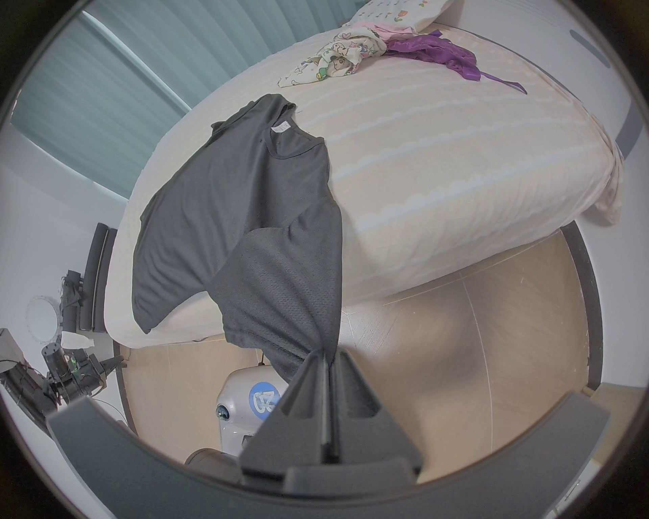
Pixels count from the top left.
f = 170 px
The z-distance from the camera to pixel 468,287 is 0.468 m.
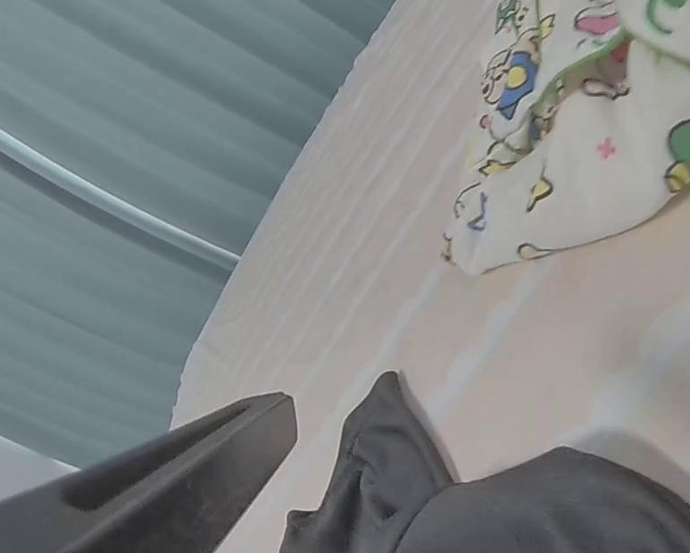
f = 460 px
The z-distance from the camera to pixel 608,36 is 0.122 m.
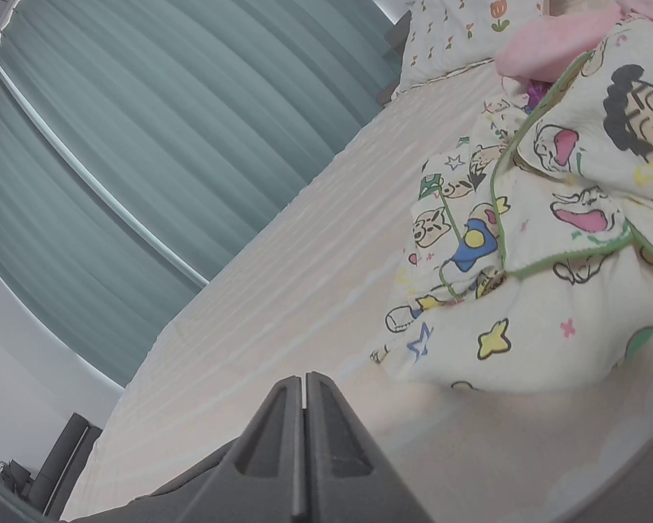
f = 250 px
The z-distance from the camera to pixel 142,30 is 0.801 m.
